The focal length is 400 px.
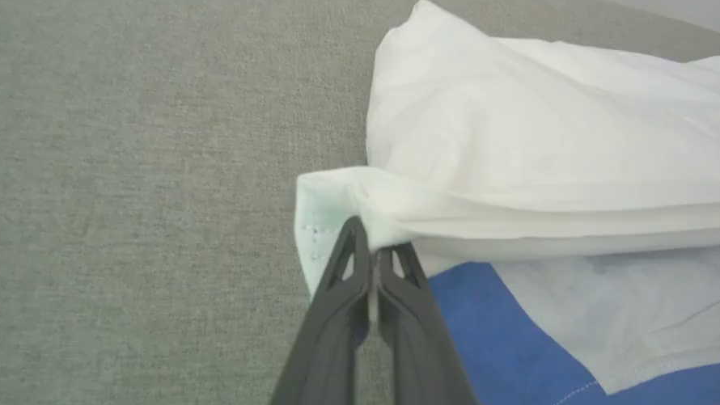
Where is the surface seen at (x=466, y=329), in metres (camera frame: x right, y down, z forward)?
(0.043, 0.051, 0.162)

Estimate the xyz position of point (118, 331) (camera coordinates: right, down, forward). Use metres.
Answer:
(-0.085, 0.045, 0.147)

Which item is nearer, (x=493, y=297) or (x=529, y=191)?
(x=529, y=191)

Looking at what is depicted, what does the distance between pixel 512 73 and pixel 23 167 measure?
212mm

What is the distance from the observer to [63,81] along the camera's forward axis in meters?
0.19

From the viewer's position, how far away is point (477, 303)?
0.17 m

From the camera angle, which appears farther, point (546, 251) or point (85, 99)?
point (85, 99)

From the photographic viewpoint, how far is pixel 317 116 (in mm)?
203

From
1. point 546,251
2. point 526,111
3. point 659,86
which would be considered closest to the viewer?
point 546,251

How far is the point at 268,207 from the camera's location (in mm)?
174

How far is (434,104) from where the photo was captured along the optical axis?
15.4 centimetres

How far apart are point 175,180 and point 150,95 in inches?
2.08

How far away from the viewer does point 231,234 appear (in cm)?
16.6

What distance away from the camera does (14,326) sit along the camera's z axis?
141 mm

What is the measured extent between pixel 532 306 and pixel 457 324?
3.6 cm

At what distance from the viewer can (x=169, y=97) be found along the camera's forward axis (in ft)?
0.64

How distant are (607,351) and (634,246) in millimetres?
53

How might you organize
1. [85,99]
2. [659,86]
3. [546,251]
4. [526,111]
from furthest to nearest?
1. [659,86]
2. [85,99]
3. [526,111]
4. [546,251]

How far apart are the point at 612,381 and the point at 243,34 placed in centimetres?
25.5

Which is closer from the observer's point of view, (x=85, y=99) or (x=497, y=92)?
(x=497, y=92)

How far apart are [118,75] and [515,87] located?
19.1 cm

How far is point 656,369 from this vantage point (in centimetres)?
17.1

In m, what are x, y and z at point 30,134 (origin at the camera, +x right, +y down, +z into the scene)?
(-0.142, -0.029, 0.174)
